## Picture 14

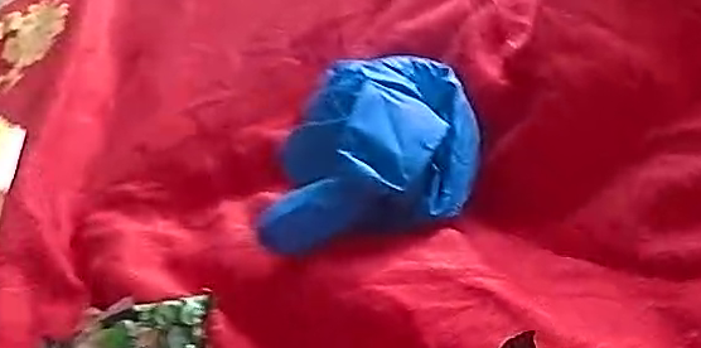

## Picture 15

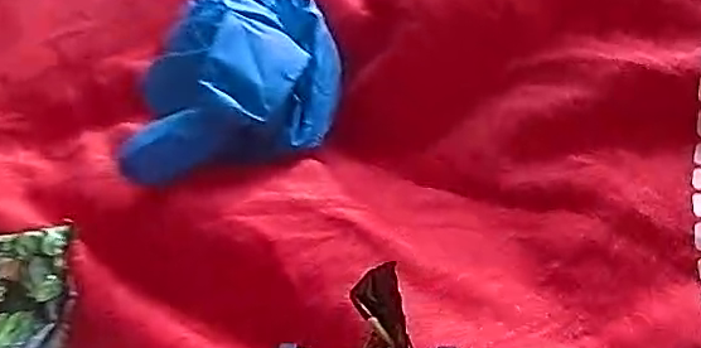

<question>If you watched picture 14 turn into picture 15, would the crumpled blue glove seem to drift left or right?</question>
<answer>left</answer>
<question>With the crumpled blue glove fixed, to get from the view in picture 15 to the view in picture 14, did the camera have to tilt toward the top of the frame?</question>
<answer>yes</answer>
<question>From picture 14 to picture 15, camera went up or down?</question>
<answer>down</answer>
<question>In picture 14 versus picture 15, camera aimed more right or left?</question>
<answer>left</answer>
